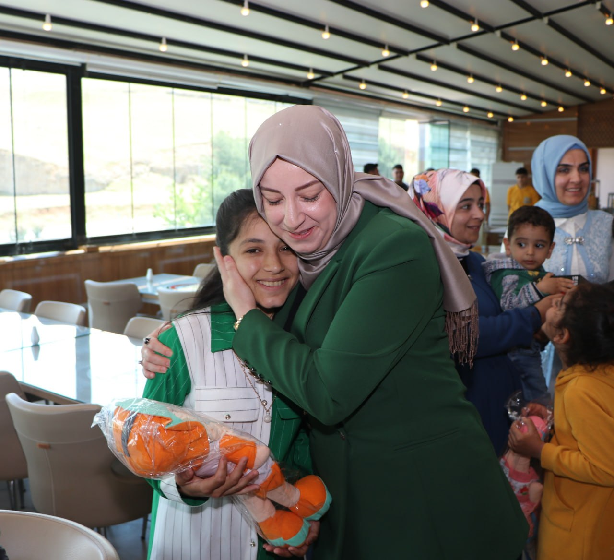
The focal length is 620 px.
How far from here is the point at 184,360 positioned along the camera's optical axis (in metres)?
1.49

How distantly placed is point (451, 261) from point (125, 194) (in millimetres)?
7744

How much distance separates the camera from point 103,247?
7855mm

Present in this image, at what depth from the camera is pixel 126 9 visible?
6281 millimetres

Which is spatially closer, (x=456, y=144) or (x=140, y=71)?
(x=140, y=71)

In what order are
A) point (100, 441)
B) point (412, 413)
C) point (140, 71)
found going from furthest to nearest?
1. point (140, 71)
2. point (100, 441)
3. point (412, 413)

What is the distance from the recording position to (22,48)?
21.7 feet

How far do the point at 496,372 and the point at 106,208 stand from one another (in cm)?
693

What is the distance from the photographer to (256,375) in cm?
154

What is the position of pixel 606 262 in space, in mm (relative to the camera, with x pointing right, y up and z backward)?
(1483, 85, -3057)

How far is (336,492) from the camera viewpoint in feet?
4.57

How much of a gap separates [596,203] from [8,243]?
11.3 metres

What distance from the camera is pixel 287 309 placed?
1.65 metres

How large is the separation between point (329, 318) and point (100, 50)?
23.9 ft

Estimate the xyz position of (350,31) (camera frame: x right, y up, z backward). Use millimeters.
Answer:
(599, 3392, -8430)

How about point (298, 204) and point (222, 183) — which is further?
point (222, 183)

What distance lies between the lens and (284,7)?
7.12 m

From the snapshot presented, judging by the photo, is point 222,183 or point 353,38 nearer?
point 353,38

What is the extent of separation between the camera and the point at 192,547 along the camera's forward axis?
59.8 inches

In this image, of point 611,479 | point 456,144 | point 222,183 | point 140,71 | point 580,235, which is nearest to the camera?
point 611,479

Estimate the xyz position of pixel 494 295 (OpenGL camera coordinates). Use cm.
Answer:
(72, -6, -236)

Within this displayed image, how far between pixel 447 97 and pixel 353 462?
1357 centimetres

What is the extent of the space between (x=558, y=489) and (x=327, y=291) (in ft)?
3.97
